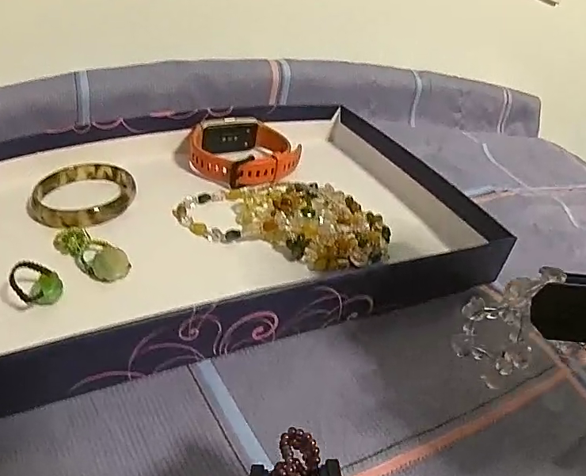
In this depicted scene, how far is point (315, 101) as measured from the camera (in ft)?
1.478

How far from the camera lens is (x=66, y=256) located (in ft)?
0.733

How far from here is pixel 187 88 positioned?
1.265 feet

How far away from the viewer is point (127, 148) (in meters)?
0.307

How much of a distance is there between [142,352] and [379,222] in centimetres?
15.2

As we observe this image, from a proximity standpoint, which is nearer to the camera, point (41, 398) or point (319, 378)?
point (41, 398)

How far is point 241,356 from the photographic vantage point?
0.191 m

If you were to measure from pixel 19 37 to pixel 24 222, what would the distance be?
175 mm

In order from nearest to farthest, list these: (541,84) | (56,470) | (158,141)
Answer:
(56,470) < (158,141) < (541,84)

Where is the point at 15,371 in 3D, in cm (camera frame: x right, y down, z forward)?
(-9.3, 4.0, 13.8)

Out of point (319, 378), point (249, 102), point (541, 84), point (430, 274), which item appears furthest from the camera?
point (541, 84)

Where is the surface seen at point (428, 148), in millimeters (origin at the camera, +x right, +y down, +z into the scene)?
(118, -83, 414)

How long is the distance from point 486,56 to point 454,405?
20.27 inches

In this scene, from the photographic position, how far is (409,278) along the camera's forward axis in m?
0.219

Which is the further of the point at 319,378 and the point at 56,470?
the point at 319,378

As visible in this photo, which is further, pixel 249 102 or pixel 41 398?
pixel 249 102

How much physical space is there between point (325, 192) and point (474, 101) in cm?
36.8

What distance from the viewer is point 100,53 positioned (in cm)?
35.4

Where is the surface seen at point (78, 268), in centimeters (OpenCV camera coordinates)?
(-10.3, 1.1, 21.7)

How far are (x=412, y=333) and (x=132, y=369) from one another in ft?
0.413

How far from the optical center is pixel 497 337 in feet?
0.517

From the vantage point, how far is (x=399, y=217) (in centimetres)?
30.4

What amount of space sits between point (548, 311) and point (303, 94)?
346mm
